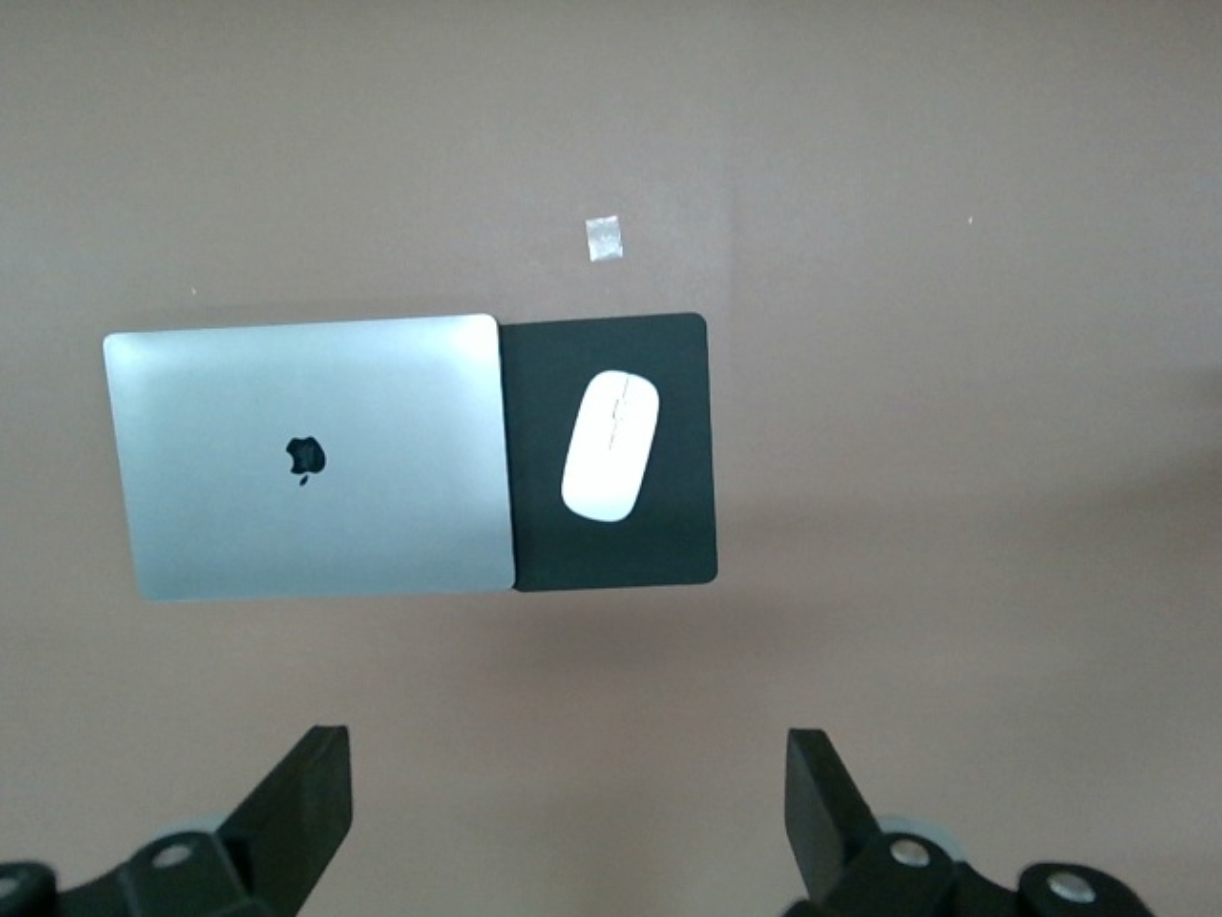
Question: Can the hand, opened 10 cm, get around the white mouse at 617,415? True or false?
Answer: True.

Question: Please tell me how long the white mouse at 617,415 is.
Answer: Around 11.3 cm.

